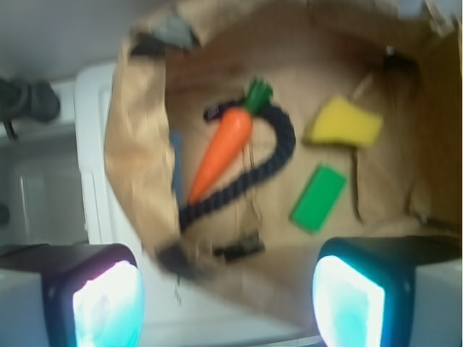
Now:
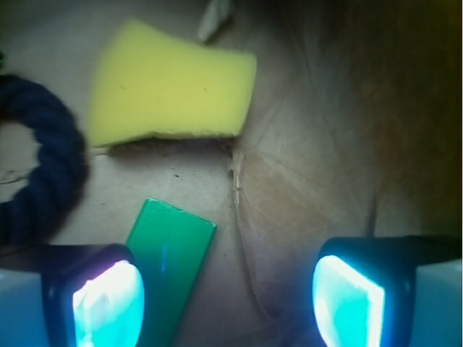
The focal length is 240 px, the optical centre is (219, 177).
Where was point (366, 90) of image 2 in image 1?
[420, 130]
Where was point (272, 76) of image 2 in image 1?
[377, 115]
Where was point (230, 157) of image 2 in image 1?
[355, 152]
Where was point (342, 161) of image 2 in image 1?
[403, 160]
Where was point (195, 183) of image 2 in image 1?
[336, 161]
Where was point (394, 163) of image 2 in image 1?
[426, 164]
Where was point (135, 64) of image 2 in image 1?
[336, 115]
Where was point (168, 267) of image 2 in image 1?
[329, 192]
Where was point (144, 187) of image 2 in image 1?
[315, 160]
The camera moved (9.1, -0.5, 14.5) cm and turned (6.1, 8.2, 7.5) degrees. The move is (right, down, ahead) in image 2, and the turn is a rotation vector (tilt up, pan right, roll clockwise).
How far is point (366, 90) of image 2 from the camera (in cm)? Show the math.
Same point in image 1: (420, 130)
Lens distortion: too large to triangulate
Depth ≈ 10.3 cm
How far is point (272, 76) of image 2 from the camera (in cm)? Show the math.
Same point in image 1: (377, 115)
Lens distortion: too large to triangulate
Depth ≈ 11.3 cm
